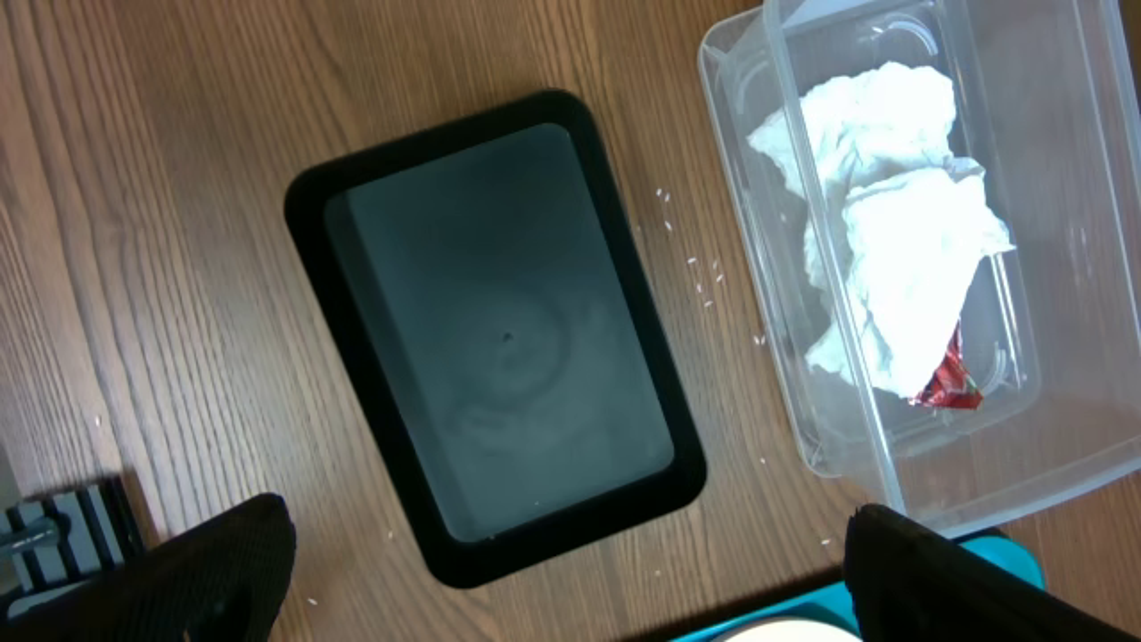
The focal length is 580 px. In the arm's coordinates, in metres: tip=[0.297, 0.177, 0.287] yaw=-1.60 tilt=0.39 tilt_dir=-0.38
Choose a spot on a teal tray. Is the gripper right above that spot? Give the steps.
Teal tray: at (822, 605)
Going straight down, the gripper lands at: (507, 332)
Offset right in the image ~ 0.232 m
Offset up in the image ~ -0.204 m
Image right, in the arm's axes = (cos(yaw), sin(yaw)) = (cos(-1.60), sin(-1.60)) = (-0.029, -1.000)
Image up, in the arm's axes = (-sin(yaw), cos(yaw)) = (1.000, -0.029)
Move = offset right * image right + offset up * image up = 0.232 * (-0.029, -1.000) + (-0.204) * (1.000, -0.029) = (-0.211, -0.226) m
New position = tip + move = (0.297, 0.177) + (-0.211, -0.226) = (0.086, -0.049) m
Distance to move = sqrt((-0.211)**2 + (-0.226)**2) = 0.309 m
Lined up (within 0.02 m)? 0.309 >= 0.02, so no
